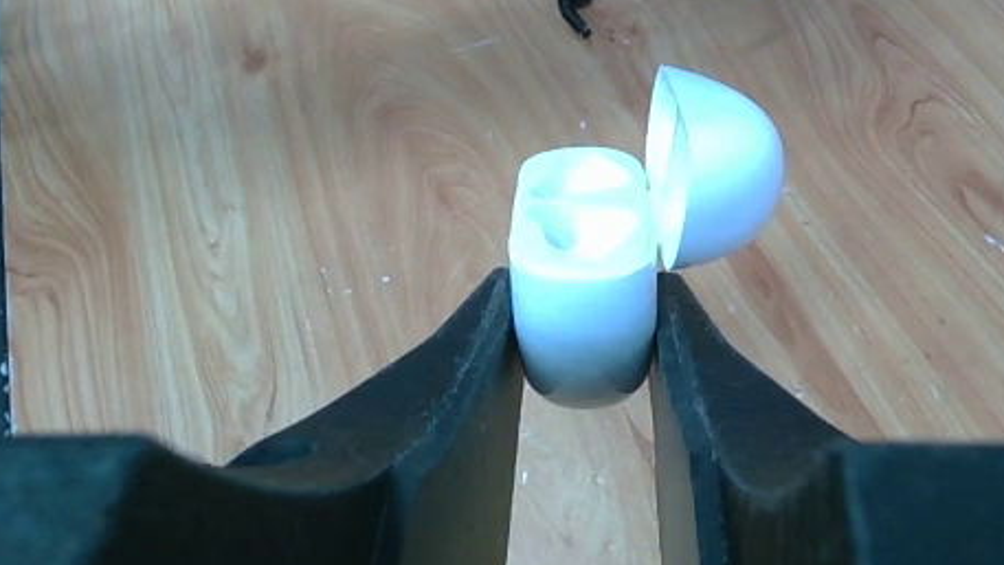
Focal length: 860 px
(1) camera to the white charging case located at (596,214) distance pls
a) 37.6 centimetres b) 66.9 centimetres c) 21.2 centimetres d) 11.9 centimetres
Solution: d
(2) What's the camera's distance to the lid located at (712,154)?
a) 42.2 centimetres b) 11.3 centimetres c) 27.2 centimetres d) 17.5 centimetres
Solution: b
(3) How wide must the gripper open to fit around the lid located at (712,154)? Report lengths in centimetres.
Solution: 2.0 centimetres
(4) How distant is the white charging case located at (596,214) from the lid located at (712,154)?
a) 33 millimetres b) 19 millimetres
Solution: b
